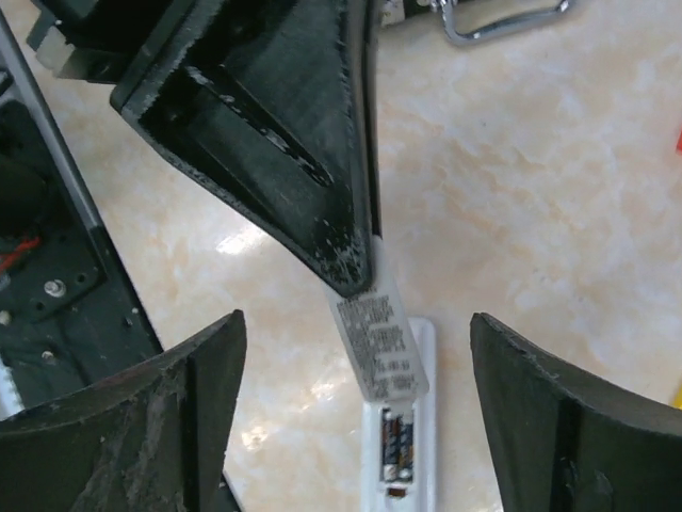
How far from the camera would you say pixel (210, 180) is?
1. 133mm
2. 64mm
1
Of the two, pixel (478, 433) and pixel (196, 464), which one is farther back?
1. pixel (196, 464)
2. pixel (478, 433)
2
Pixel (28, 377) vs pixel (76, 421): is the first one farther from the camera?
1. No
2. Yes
2
